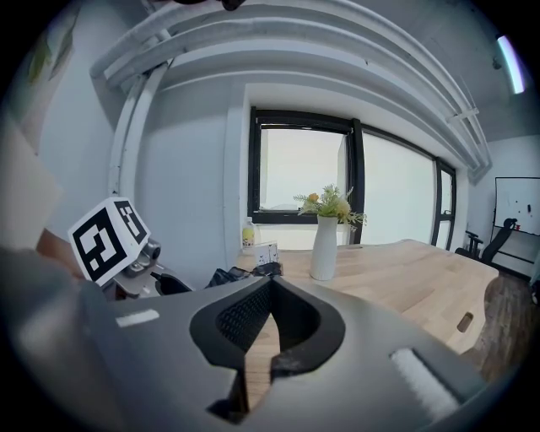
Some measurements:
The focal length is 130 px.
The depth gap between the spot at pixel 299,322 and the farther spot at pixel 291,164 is 0.922 m.
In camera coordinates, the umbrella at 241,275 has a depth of 0.159 m.
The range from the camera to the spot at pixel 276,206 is 1.046 m.
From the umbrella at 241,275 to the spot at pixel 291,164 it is 0.987 m.
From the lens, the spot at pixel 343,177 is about 1.004 m away.
